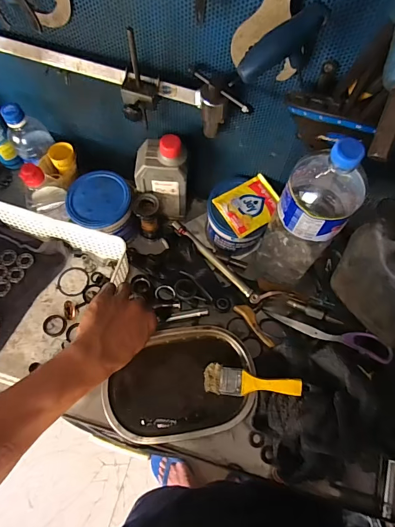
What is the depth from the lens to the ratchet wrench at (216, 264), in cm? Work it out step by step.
Edges: (172, 222), (257, 301)
Actual span across the view ≈ 19.6 cm
Apparent span = √((257 − 172)² + (301 − 222)²) = 116 px
Focal length ≈ 360 px
Depth = focal length × actual span / apparent span = 360 × 19.6 / 116 = 60.8 cm
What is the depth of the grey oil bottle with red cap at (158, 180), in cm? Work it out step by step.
Edges: (168, 134), (168, 219)
Actual span across the view ≈ 13.8 cm
Apparent span = 219 − 134 = 85 px
Depth = focal length × actual span / apparent span = 360 × 13.8 / 85 = 58.4 cm
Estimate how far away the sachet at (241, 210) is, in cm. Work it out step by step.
Edges: (224, 220), (274, 191)
Actual span across the view ≈ 9.2 cm
Apparent span = √((274 − 224)² + (220 − 191)²) = 58 px
Depth = focal length × actual span / apparent span = 360 × 9.2 / 58 = 57.1 cm
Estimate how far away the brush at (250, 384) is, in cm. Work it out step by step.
Edges: (203, 376), (301, 395)
Actual span across the view ≈ 14.7 cm
Apparent span = √((301 − 203)² + (395 − 376)²) = 100 px
Depth = focal length × actual span / apparent span = 360 × 14.7 / 100 = 52.9 cm
